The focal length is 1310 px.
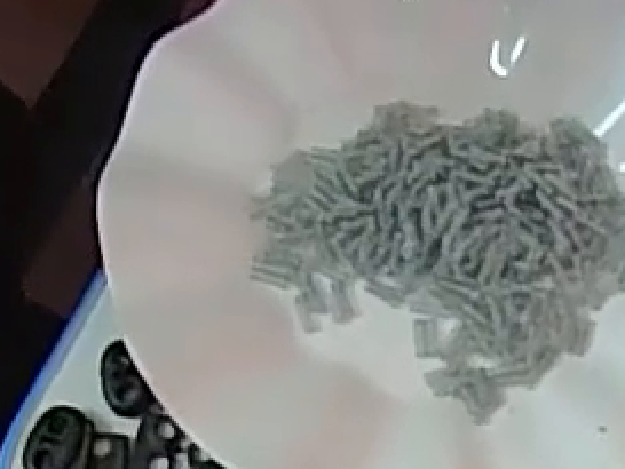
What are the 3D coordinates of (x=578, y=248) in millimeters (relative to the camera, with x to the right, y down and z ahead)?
(74, 4, 366)

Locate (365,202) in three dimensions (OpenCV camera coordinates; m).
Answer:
(0.015, -0.009, 0.376)

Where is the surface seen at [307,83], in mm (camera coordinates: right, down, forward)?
(-1, -46, 399)

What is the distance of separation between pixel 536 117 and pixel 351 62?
5.9cm

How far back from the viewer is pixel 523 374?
356 mm

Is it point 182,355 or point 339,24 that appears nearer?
point 182,355

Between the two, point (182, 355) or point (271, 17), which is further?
point (271, 17)

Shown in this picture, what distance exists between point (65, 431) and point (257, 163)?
0.095 m

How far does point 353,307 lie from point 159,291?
2.15 inches

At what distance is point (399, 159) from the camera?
379 millimetres

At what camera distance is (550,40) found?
398 millimetres

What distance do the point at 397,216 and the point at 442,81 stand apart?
0.053 meters

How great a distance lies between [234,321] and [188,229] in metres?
0.031

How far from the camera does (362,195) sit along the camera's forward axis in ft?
1.236

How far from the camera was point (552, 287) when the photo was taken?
363 mm

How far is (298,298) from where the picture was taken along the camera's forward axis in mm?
371

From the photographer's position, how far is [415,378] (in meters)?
0.359

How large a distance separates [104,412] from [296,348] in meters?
0.056

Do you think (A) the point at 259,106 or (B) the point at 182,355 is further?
(A) the point at 259,106

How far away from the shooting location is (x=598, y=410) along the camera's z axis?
0.341 metres

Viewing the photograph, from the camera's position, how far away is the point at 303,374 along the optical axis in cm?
36.0
